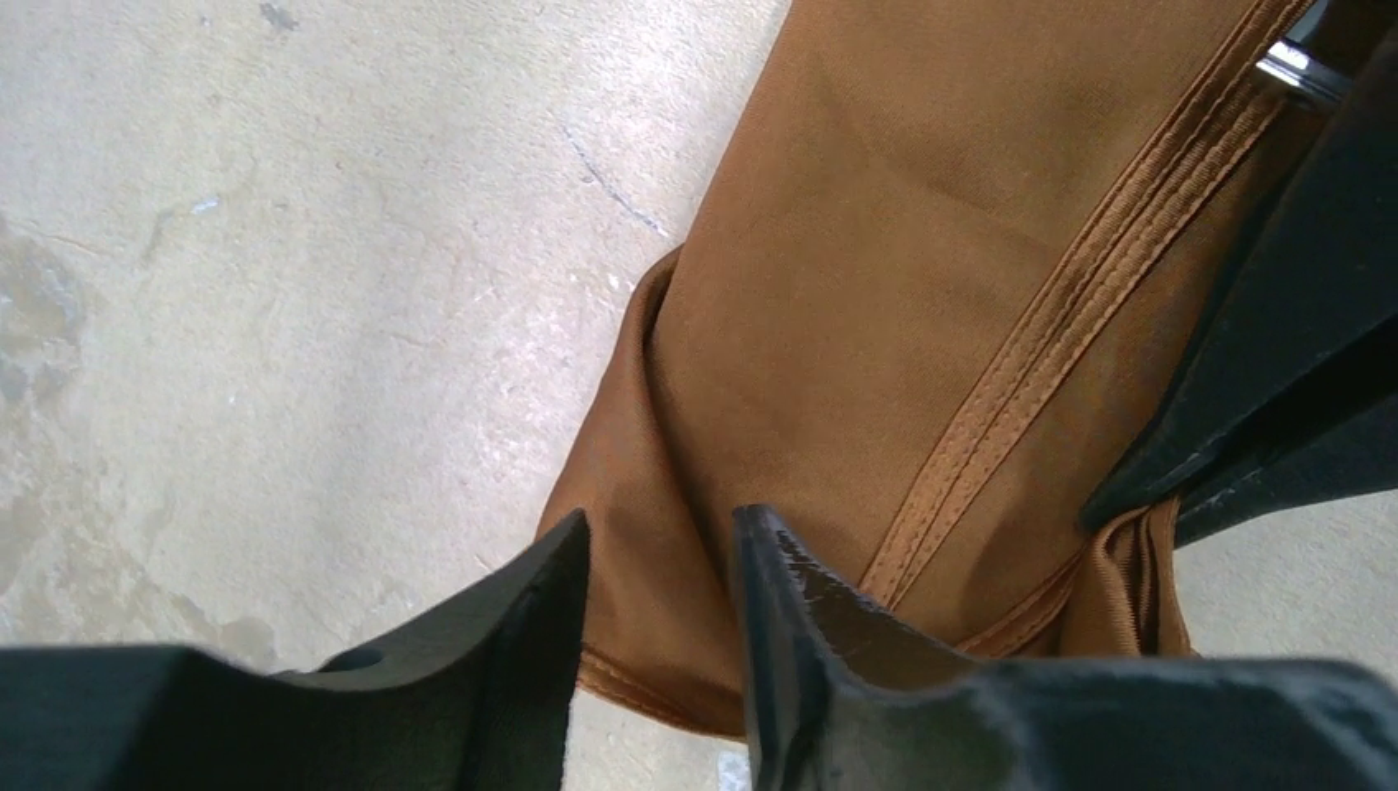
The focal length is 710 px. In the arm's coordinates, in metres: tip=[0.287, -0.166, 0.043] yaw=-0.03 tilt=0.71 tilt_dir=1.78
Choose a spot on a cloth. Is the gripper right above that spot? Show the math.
Cloth: pixel (910, 322)
Where the gripper would land: (684, 506)
Offset right in the picture ≈ 0.048 m
Offset up in the picture ≈ 0.041 m
Picture right, in the arm's axes = (cos(yaw), sin(yaw)) = (cos(-0.03), sin(-0.03)) = (1.000, -0.030)
Picture up, in the arm's axes = (-sin(yaw), cos(yaw)) = (0.030, 1.000)
Move = offset right × picture right + offset up × picture up = 0.048 × (1.000, -0.030) + 0.041 × (0.030, 1.000) = (0.049, 0.040) m
New position = tip + move = (0.287, -0.166) + (0.049, 0.040) = (0.336, -0.126) m
Length of the move = √(0.049² + 0.040²) = 0.063 m
Lined up (within 0.02 m)? 0.063 ≥ 0.02, so no
